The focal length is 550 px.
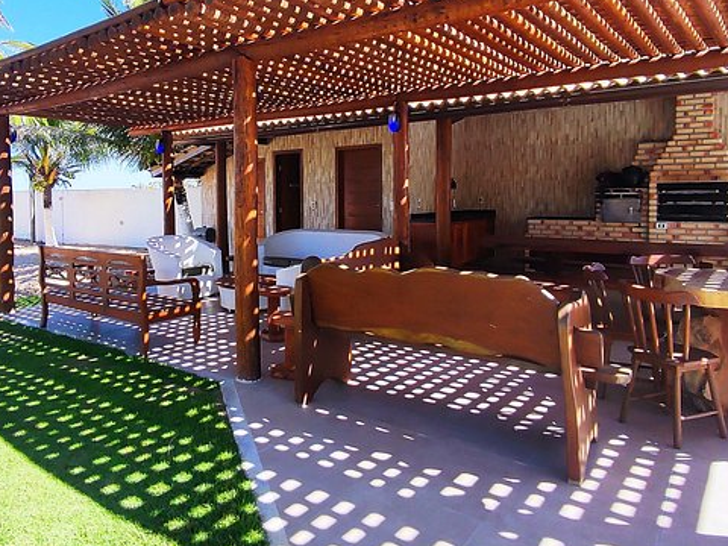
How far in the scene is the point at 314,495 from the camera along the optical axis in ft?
9.24

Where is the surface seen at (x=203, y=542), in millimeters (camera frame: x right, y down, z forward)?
(-675, 1102, 2366)

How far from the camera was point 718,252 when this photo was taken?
272 inches

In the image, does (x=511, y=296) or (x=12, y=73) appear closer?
(x=511, y=296)

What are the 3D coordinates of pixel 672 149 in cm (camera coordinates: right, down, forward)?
(412, -171, 773)

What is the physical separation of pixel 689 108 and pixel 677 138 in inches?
16.6

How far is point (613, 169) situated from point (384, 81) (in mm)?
4264

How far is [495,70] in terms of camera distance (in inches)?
230

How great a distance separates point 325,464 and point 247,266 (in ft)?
6.34

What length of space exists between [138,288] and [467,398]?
2.94 m

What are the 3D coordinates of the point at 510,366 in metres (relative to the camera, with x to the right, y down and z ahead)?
(1.20, 0.75, 4.89)

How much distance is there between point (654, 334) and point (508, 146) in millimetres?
6438

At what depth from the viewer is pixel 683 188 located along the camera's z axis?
7689 millimetres

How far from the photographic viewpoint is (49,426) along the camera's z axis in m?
3.49

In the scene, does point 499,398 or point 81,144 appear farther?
point 81,144

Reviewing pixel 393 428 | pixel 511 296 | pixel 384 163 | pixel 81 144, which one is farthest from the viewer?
pixel 81 144

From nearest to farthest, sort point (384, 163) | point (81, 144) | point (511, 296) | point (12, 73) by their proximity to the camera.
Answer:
1. point (511, 296)
2. point (12, 73)
3. point (384, 163)
4. point (81, 144)

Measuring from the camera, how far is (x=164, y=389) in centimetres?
420

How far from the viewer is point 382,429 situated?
3.59 metres

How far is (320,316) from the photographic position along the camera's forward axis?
393 centimetres

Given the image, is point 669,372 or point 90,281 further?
point 90,281

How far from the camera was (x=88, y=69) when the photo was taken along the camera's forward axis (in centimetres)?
495

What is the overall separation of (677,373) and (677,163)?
5.32m
